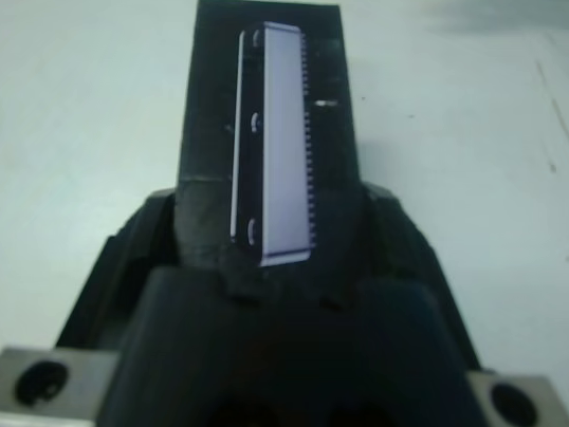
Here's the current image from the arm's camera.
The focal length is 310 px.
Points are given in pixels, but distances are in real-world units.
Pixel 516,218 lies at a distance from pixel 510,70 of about 10.2 centimeters.
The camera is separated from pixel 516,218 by 18.2 centimeters.
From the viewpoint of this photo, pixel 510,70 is 21.2 centimeters away.
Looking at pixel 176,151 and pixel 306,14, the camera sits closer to pixel 306,14.
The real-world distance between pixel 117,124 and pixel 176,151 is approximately 4.7 centimeters.
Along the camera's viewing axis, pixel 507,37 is 21.9 centimeters out.
